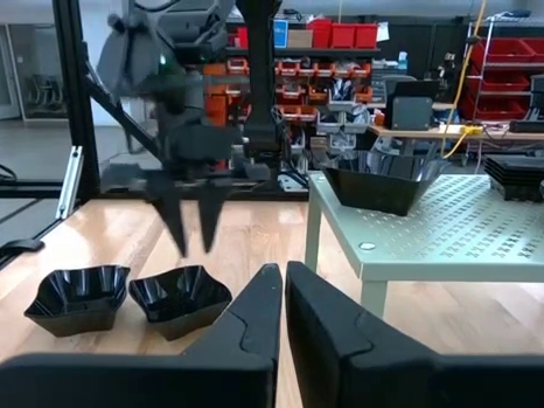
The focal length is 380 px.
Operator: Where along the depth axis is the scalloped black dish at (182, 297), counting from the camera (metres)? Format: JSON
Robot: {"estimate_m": 0.412}
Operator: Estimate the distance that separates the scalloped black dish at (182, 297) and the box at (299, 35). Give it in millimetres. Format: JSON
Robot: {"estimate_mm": 2222}
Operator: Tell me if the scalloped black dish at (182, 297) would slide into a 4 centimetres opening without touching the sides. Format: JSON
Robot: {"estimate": false}
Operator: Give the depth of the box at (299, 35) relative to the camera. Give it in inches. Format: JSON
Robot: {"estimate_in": 89.2}
